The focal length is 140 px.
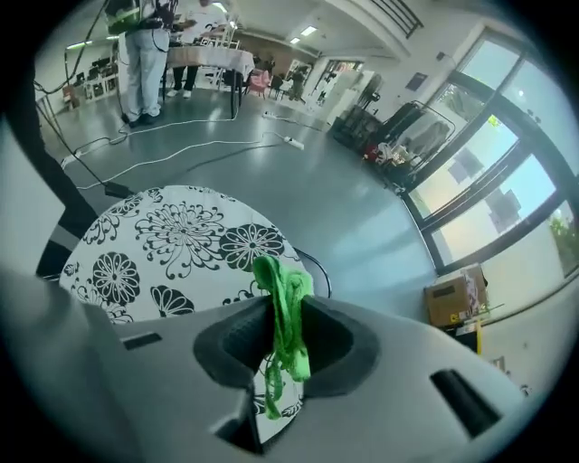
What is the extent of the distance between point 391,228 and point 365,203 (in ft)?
1.361

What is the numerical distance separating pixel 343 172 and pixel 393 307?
1429mm

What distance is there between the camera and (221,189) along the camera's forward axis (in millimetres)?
732

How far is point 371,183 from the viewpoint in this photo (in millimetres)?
1684

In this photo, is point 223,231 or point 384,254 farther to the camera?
point 384,254

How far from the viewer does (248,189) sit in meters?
0.807

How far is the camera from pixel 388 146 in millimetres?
1780

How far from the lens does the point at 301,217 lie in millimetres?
859

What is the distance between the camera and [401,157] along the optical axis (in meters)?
1.622

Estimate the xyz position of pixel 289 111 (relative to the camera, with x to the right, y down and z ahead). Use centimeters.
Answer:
(1.4, -222.9, 211.6)

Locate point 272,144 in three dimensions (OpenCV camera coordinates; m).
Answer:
(-0.150, -0.822, 1.192)

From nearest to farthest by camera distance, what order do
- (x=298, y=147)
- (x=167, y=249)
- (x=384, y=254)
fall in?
(x=167, y=249) → (x=384, y=254) → (x=298, y=147)

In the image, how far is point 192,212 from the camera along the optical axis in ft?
0.599

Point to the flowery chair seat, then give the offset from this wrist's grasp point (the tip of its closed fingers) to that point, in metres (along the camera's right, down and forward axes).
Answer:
(172, 239), offset (-0.154, -0.039, 0.050)

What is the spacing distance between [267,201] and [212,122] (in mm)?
1126

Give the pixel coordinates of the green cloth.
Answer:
(287, 302)

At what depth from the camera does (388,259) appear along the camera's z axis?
3.362ft

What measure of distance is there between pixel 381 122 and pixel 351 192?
6.579 ft

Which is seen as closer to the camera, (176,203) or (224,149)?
(176,203)
